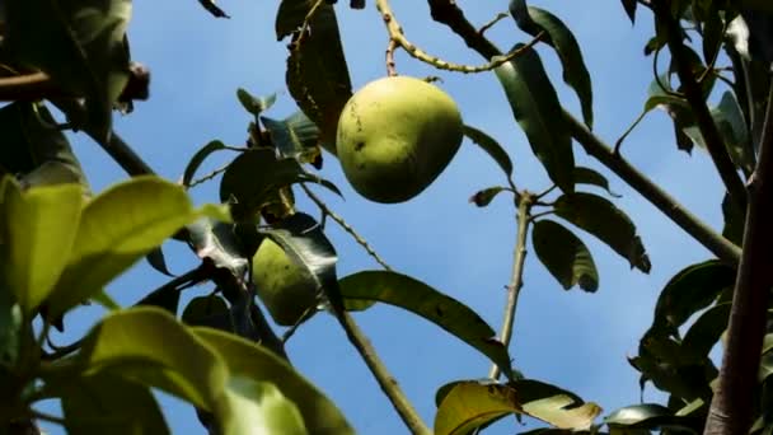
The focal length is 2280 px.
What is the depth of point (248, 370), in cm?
100.3
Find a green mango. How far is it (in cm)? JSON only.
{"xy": [397, 138], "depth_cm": 166.4}
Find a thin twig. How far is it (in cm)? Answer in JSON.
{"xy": [515, 275], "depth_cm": 183.2}
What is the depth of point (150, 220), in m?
0.99
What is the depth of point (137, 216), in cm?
98.9
